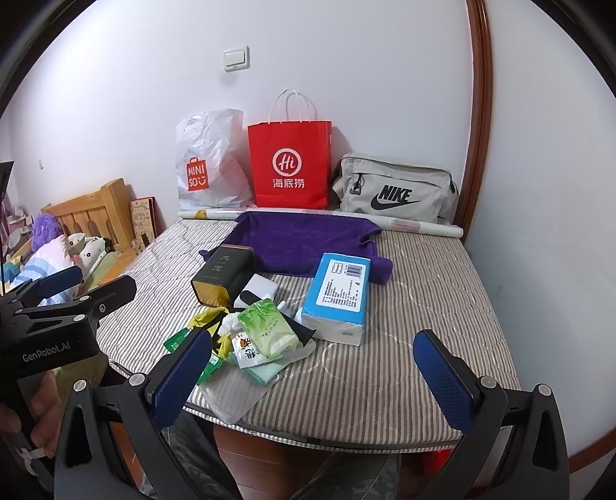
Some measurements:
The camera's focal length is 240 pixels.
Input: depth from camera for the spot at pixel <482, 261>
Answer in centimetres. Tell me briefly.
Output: Its depth is about 63.0 centimeters.
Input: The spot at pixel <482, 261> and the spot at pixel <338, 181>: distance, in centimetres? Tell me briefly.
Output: ~53.9 centimeters
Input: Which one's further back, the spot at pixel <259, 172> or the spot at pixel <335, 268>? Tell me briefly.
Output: That's the spot at pixel <259, 172>.
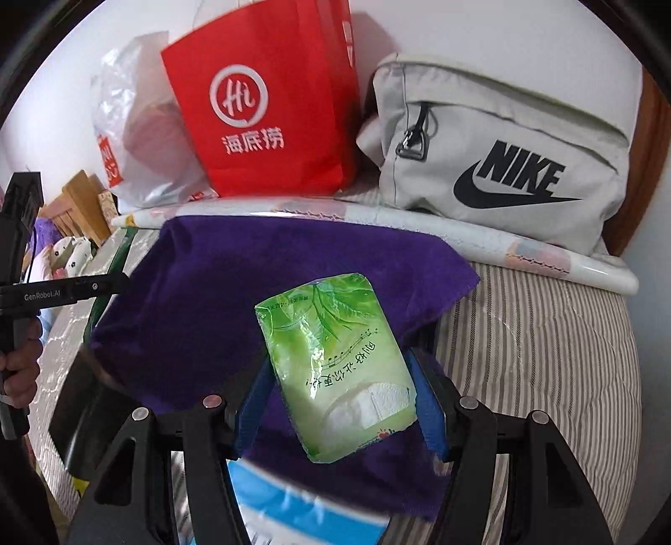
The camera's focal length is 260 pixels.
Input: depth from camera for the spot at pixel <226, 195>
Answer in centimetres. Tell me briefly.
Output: Its depth is about 37.0 centimeters.
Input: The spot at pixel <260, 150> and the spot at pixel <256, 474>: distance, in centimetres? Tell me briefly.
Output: ~33.3 centimeters
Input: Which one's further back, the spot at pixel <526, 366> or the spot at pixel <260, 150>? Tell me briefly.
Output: That's the spot at pixel <260, 150>.
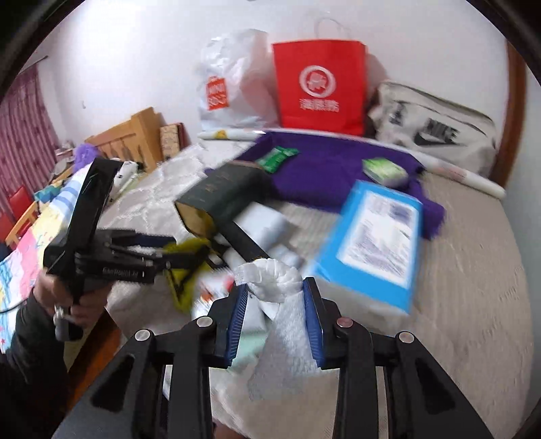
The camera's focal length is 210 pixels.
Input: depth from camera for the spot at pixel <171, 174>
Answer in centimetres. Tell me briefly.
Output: Its depth is about 46.7 centimeters.
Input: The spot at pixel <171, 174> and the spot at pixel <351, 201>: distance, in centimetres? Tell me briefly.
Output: ~43.7 centimeters
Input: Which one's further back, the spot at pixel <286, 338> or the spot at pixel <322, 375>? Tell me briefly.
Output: That's the spot at pixel <322, 375>.
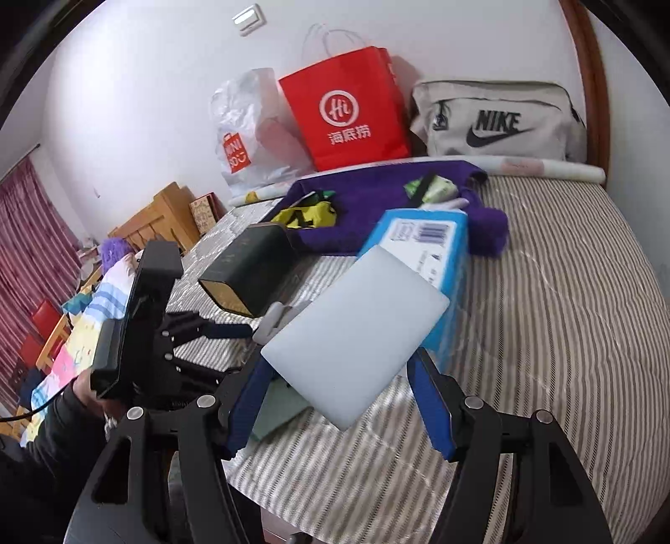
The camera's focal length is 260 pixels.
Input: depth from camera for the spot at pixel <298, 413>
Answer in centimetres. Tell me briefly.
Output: Its depth is about 19.8 centimeters.
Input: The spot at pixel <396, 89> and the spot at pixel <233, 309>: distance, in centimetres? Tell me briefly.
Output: ~53.1 centimeters
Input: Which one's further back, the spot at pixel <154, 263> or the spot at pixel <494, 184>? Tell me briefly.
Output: That's the spot at pixel <494, 184>.
